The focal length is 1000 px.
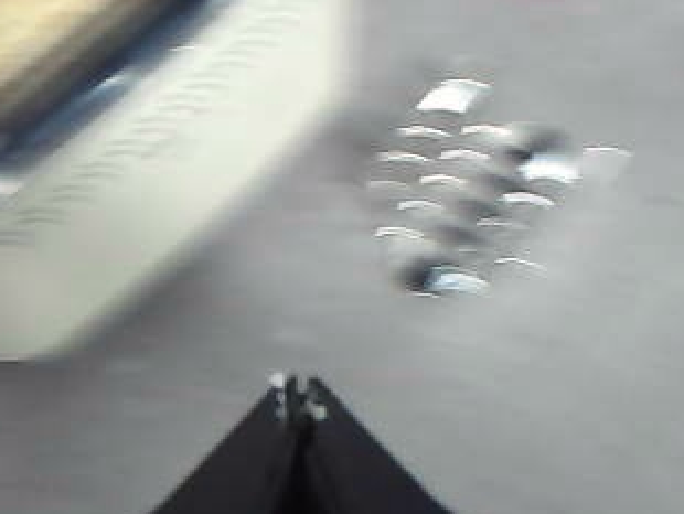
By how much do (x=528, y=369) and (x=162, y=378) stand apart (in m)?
0.175

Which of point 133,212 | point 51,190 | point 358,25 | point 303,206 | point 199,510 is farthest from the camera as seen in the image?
point 358,25

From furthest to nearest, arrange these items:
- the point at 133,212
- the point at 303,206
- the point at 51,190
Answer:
the point at 303,206
the point at 133,212
the point at 51,190

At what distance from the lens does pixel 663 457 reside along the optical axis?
1.557ft

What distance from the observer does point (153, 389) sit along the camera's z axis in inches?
18.76

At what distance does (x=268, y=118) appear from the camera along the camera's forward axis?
449 millimetres

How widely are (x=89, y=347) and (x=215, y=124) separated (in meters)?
0.141

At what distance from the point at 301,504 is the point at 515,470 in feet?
1.217

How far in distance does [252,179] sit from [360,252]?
0.215ft

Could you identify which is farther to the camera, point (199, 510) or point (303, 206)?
point (303, 206)

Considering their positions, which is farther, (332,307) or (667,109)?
(667,109)

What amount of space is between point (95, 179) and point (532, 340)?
234 mm

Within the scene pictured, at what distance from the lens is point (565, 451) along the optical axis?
0.474 metres

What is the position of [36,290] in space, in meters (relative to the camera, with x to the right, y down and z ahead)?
(-0.121, 0.013, 0.394)

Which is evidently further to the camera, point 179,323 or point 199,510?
point 179,323

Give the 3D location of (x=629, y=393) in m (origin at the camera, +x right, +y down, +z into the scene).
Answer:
(0.136, 0.064, 0.484)

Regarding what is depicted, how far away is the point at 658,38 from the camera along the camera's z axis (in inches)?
21.77

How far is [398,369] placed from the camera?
0.484 m

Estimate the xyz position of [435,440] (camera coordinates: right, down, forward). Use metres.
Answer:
(0.043, 0.085, 0.473)

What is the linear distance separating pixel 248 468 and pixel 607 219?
0.438m

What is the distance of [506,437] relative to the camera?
475 millimetres

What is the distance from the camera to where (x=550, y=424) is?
0.477 m

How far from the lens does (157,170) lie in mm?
396
